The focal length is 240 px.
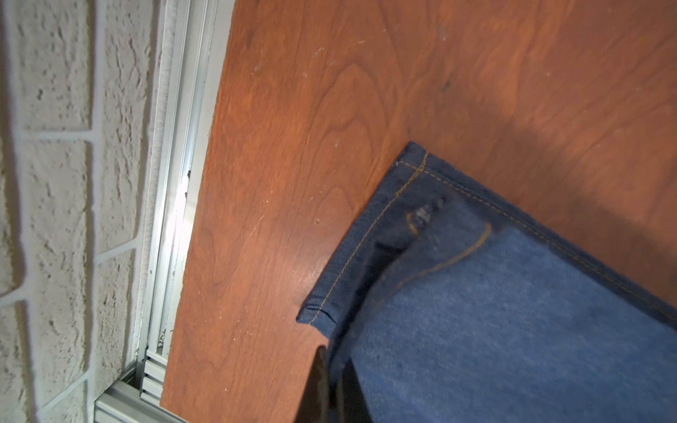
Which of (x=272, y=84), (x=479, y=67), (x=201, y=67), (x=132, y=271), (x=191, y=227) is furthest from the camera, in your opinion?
(x=132, y=271)

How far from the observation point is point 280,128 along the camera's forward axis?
176mm

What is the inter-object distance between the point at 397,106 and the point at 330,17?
0.068 metres

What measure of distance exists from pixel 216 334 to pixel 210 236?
10.0cm

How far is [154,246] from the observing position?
28.1cm

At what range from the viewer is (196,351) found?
0.253 metres

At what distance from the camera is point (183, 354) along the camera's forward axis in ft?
0.847

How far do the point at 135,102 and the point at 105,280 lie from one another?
17.5cm

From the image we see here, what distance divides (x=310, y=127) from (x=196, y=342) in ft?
0.778

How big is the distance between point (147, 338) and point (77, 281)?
0.130m

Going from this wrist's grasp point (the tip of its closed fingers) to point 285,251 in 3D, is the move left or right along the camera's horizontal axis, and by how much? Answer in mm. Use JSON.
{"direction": "left", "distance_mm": 40}

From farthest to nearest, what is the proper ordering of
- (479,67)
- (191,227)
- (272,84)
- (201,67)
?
(191,227)
(201,67)
(272,84)
(479,67)

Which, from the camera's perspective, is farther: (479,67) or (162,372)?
(162,372)

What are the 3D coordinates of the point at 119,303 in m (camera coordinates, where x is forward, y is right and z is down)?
(0.277, -0.251, 0.093)

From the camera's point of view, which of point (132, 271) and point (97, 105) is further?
point (132, 271)

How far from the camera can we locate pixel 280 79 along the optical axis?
0.548 feet

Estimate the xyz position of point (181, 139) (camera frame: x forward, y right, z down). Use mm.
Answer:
(228, -145, -71)

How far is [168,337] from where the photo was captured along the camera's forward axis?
11.21 inches

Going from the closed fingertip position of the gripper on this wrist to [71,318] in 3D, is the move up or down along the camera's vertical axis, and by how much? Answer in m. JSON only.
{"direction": "down", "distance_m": 0.039}

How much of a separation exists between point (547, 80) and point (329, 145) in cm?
13.6

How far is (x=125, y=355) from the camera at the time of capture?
1.050 ft

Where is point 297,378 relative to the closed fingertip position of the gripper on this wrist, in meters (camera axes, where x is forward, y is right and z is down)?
(0.141, -0.034, 0.097)

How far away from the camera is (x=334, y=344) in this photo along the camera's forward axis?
0.431 feet

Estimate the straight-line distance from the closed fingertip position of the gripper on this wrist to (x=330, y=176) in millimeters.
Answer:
116

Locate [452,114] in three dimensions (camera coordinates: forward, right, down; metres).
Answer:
(0.153, 0.077, -0.063)

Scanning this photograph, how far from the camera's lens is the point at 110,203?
0.725 ft
